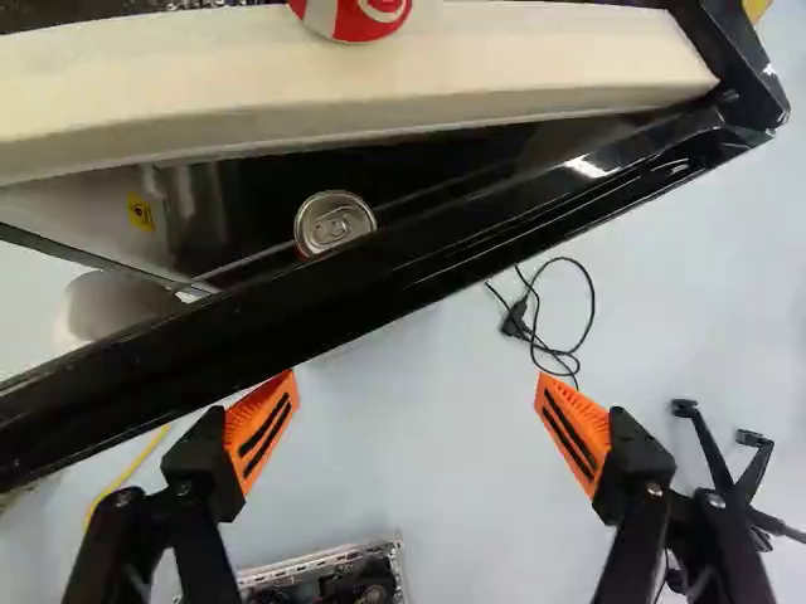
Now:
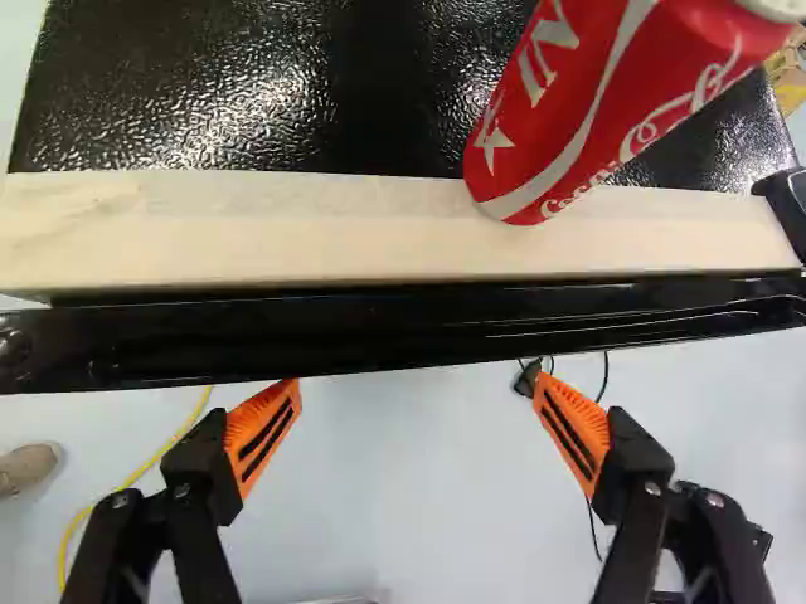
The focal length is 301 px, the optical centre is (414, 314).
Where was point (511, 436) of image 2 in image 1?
[505, 376]
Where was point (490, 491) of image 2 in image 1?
[489, 430]
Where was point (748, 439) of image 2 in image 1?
[747, 353]
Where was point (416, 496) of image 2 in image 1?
[417, 442]
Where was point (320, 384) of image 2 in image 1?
hidden
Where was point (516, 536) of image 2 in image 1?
[520, 469]
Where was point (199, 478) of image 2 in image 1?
on the gripper
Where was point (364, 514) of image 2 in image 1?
[369, 464]
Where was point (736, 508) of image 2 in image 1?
on the gripper
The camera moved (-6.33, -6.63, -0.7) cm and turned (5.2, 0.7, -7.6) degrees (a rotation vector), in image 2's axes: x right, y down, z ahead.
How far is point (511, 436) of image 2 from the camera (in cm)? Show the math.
Match in image 1: (505, 376)
Lens distortion: small
Corrected for the turn = (505, 376) rotated by (-5.2, -0.7, 7.6) degrees = (492, 416)
Disparity in y = 416 - 436 = -20 px
Pixels from centre = 416 - 314 = 102 px
Depth = (focal length * move down - pixels from centre * move ahead) / disparity = (301 * (-6.63) - 102 * (-0.7)) / (-20) = (-1995.63 - (-71.4)) / (-20) = -1924.23 / (-20) = 96.2 cm
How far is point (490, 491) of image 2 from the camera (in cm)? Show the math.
Match in image 1: (489, 430)
Lens distortion: small
Corrected for the turn = (489, 430) rotated by (-5.2, -0.7, 7.6) degrees = (470, 471)
Disparity in x = 470 - 490 = -20 px
Pixels from centre = 470 - 414 = 56 px
Depth = (focal length * move right - pixels from centre * move ahead) / disparity = (301 * (-6.33) - 56 * (-0.7)) / (-20) = (-1905.33 - (-39.2)) / (-20) = -1866.13 / (-20) = 93.3 cm
